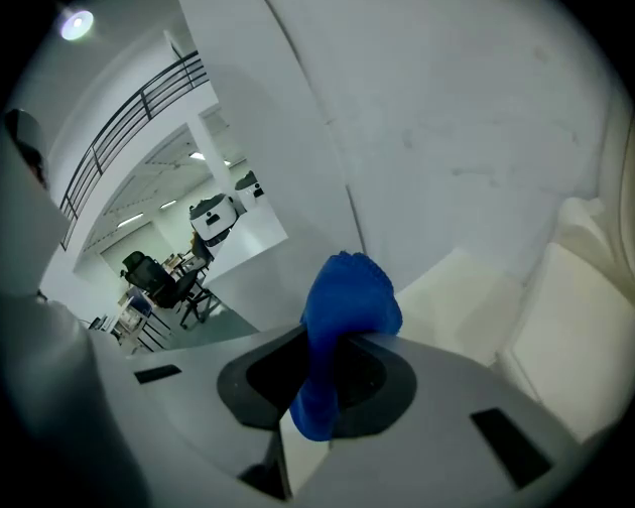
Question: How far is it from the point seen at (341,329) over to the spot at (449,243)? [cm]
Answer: 25.1

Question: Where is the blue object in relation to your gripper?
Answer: The blue object is between the black fingers of my gripper.

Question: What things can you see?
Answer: I can see a soft-looking blue object at my gripper, office chairs, desks, a curved balcony railing, ceiling lights and some white and black machines.

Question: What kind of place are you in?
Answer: I am in a white-walled indoor workspace that looks like an office or lab, with an upper level behind a railing.

